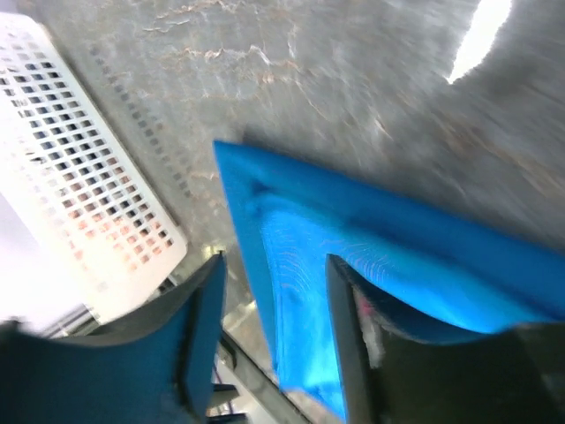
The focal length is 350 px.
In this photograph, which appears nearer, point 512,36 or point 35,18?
point 512,36

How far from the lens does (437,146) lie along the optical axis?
0.110 m

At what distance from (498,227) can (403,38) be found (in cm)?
6.6

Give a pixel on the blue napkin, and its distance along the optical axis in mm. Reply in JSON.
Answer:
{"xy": [371, 256], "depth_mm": 140}

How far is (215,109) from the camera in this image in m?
0.191

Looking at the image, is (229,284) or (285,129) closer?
(285,129)

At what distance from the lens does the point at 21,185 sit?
0.270 m

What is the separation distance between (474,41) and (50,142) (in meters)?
0.324

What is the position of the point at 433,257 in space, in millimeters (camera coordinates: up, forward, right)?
(-15, 118, 52)

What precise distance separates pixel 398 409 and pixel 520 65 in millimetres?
85

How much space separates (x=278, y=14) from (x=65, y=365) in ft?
0.421

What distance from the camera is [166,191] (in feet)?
1.066

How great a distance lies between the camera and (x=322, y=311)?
209mm

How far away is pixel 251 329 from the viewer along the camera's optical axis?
14.47 inches

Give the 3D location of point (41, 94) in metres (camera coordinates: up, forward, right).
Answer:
(0.106, 0.305, -0.214)

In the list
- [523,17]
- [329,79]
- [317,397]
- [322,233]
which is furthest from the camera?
[317,397]

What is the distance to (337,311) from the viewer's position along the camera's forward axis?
0.125m

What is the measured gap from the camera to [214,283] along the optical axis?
120 millimetres
